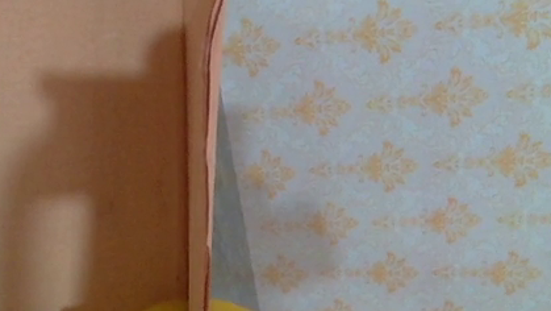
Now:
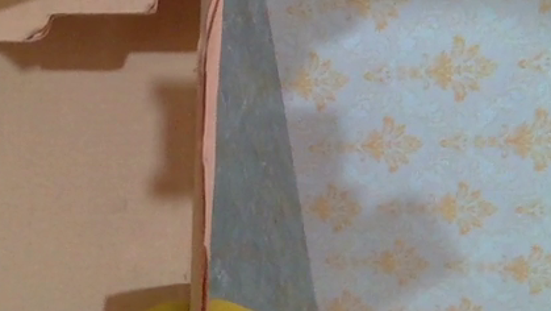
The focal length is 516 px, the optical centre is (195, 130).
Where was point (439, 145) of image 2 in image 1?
[366, 107]
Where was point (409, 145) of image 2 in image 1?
[338, 108]
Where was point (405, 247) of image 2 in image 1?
[336, 207]
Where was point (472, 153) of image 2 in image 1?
[396, 113]
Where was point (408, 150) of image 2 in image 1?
[337, 113]
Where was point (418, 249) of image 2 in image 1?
[348, 209]
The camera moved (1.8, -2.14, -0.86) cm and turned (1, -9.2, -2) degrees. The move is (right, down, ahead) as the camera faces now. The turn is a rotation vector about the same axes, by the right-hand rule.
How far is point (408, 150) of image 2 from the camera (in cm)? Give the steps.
Same point in image 1: (337, 113)
Lens distortion: small
Without the rotation = (337, 113) rotated by (-1, 9.2, 2) degrees = (431, 128)
Disparity in x = 431 - 408 = 23 px
Pixels from centre = 431 - 195 = 236 px
Depth = (focal length * move right - pixels from centre * move ahead) / disparity = (516 * 1.8 - 236 * (-0.86)) / 23 = (928.8 - (-202.96)) / 23 = 1131.76 / 23 = 49.2 cm
